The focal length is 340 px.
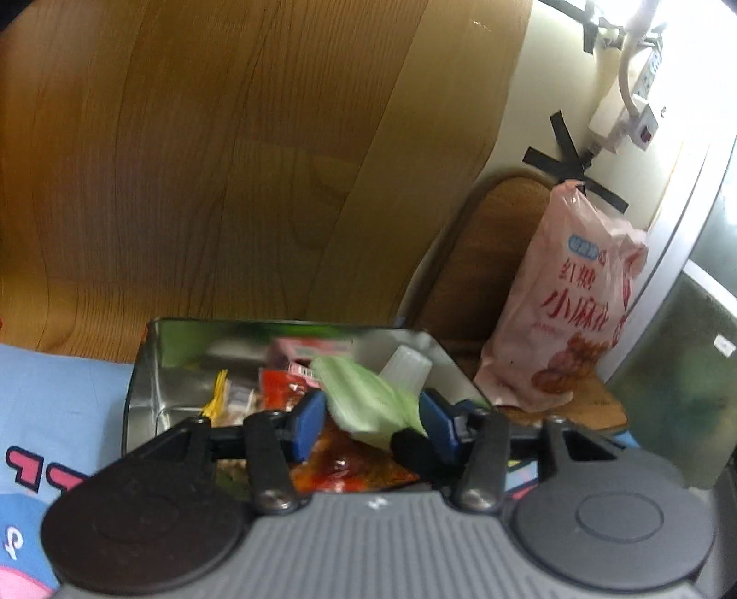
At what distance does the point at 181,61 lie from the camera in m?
0.141

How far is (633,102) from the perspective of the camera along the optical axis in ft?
0.669

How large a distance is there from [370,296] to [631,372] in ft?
1.542

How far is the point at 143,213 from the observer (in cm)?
19.8

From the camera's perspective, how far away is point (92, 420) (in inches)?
6.67

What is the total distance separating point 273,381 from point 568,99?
36.1 centimetres

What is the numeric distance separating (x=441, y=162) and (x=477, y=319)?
0.181 meters

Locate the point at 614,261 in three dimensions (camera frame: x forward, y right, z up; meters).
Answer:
(0.277, 0.235, 0.054)

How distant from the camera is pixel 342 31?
156 mm

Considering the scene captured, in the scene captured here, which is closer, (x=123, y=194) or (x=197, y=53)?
(x=197, y=53)

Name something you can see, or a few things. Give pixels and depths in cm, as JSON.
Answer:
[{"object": "light green packet", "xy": [364, 401], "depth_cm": 15.3}, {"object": "shiny metal tin", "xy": [148, 369], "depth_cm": 14.4}, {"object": "wooden board", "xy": [231, 161], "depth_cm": 19.7}, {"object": "large pink snack bag", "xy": [567, 314], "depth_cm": 27.8}, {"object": "white cup", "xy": [406, 369], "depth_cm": 24.9}]

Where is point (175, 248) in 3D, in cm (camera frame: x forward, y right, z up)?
(22.5, -15.3, 5.2)

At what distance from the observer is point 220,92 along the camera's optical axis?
16.3cm

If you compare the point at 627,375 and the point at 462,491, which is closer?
the point at 462,491

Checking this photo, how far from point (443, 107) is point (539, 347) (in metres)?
0.226

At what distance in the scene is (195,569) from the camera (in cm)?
3.7

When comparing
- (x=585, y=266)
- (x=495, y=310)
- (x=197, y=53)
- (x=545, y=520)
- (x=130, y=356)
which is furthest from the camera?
(x=495, y=310)

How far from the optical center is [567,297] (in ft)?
0.889
